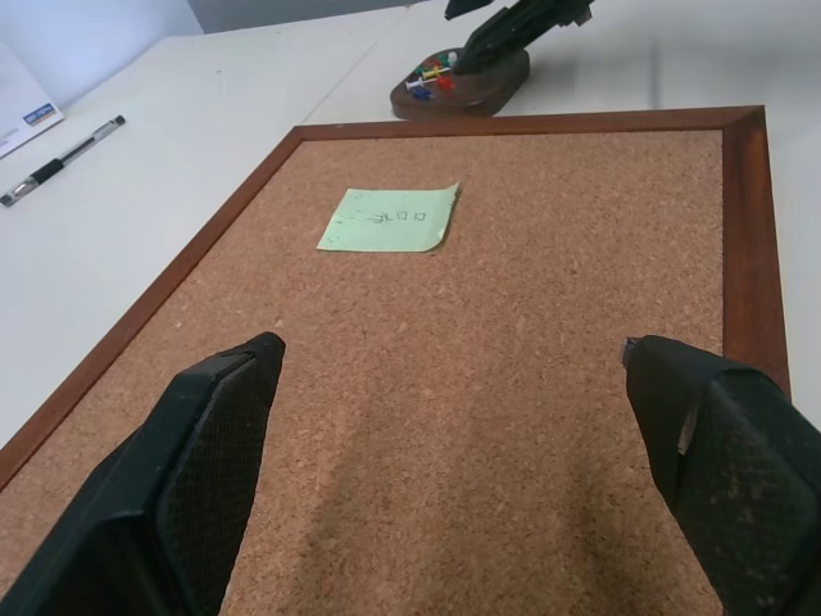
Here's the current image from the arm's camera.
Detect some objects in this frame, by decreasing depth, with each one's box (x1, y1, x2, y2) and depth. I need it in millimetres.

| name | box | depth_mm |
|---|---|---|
| black pen | [0, 116, 126, 207] | 477 |
| green sticky note | [317, 184, 459, 252] | 273 |
| cork board | [0, 130, 729, 615] | 176 |

